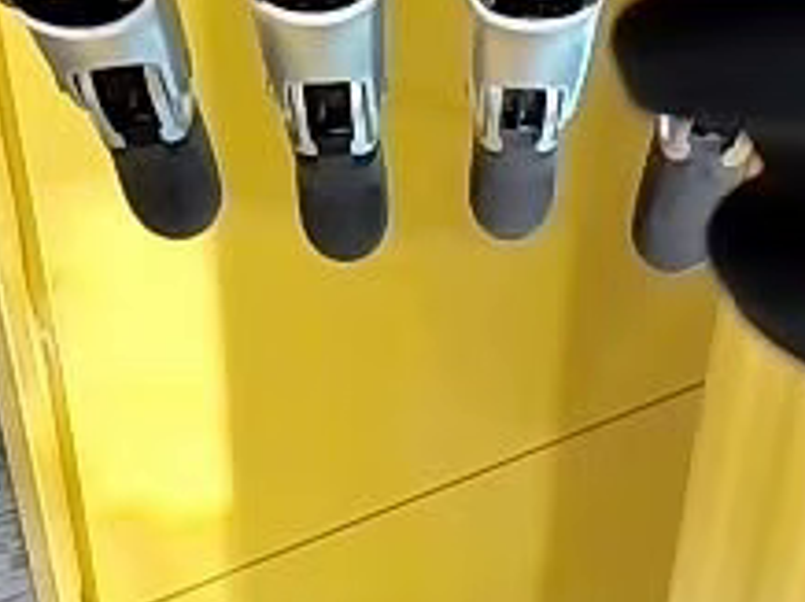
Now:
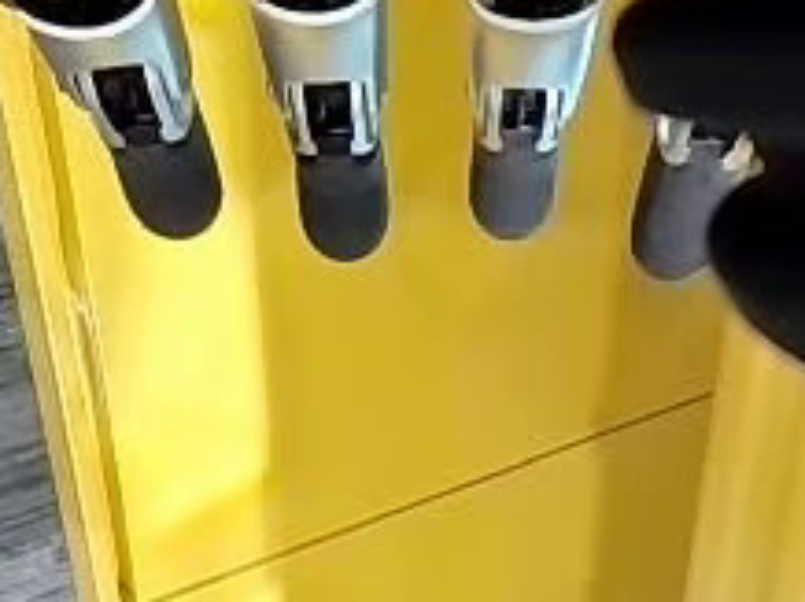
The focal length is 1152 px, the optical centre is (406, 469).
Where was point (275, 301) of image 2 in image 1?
[235, 309]
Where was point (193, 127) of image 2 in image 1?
on the gripper
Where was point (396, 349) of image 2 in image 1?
[354, 366]
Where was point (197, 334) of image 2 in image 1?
[160, 357]
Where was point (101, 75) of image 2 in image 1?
on the gripper
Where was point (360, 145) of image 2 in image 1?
on the gripper
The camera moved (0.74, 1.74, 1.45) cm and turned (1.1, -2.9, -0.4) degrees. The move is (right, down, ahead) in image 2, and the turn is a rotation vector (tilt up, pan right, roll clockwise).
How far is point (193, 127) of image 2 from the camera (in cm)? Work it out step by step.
In image 1: it moves with the camera, so can't triangulate
Depth ≈ 17.0 cm
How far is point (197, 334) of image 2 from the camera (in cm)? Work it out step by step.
In image 1: (160, 357)
Lens distortion: small
Without the rotation = (160, 357) rotated by (-1.1, 2.9, 0.4) degrees = (221, 379)
Disparity in y = 379 - 334 = 45 px
Pixels from centre = 379 - 469 = -90 px
Depth = (focal length × move down - pixels from centre × move ahead) / disparity = (1152 × 1.74 - (-90) × 1.45) / 45 = (2004.48 - (-130.5)) / 45 = 2134.98 / 45 = 47.4 cm
